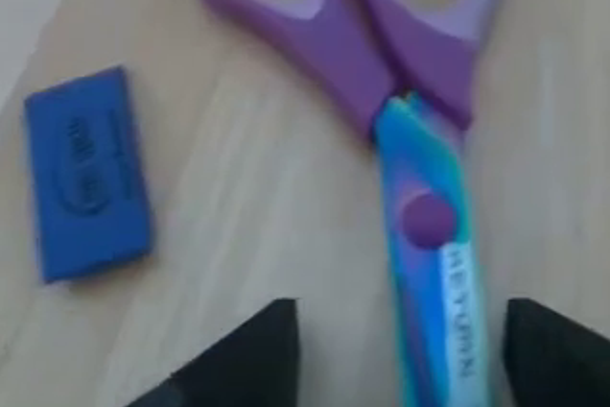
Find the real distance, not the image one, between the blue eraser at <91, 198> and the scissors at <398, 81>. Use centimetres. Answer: 6.5
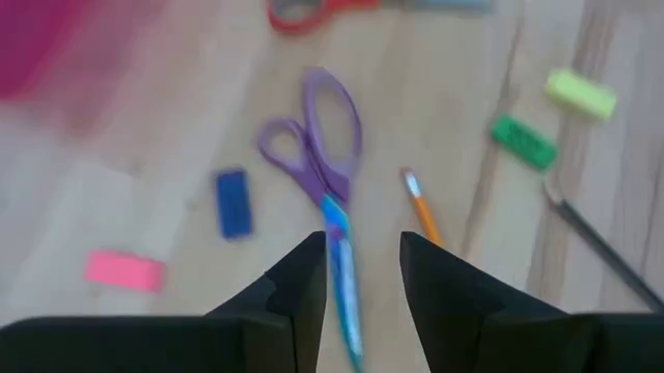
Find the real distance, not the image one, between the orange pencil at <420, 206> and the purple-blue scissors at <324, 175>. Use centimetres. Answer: 6.9
